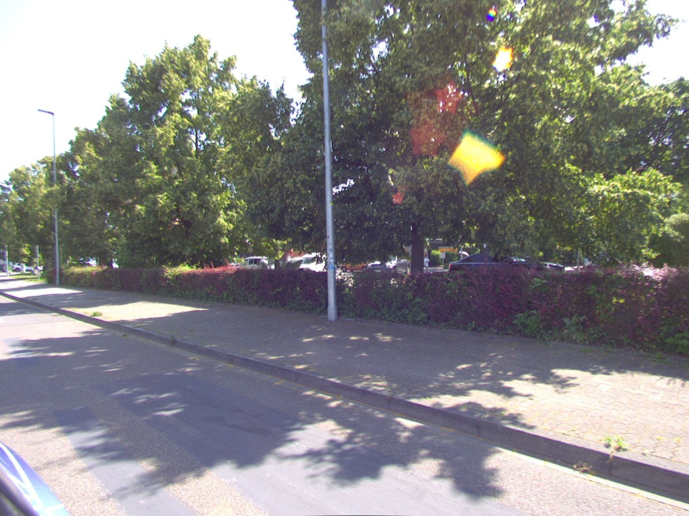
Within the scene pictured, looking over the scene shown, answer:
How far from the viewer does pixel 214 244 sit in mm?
17304

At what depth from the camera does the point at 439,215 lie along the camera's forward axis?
796cm

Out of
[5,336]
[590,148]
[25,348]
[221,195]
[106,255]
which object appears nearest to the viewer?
[590,148]

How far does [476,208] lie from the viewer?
330 inches

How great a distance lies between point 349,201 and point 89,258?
24223mm

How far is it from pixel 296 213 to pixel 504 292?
5429 mm

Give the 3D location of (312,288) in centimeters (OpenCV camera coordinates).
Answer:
(-72, 67, 976)

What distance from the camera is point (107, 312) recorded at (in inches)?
505

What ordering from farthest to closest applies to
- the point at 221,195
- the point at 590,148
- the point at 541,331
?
the point at 221,195 > the point at 590,148 > the point at 541,331

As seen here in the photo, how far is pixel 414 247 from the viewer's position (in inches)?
430

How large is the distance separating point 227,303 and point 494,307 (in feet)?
26.8

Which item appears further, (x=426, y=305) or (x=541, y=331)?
(x=426, y=305)

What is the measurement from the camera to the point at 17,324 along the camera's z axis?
11607 millimetres

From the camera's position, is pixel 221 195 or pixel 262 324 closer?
pixel 262 324

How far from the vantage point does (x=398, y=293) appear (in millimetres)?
8165

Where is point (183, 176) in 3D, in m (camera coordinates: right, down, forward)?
(-7.70, -3.80, 20.92)

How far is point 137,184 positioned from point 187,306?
6.21 metres

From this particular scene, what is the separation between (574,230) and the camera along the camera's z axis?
27.8 feet

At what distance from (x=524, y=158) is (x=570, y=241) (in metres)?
3.58

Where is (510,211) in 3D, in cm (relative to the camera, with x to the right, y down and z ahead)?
(266, -73, 679)

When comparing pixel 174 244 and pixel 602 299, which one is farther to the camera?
pixel 174 244

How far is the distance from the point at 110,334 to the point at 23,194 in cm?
3796

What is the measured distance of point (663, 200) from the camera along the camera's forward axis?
25.6 ft
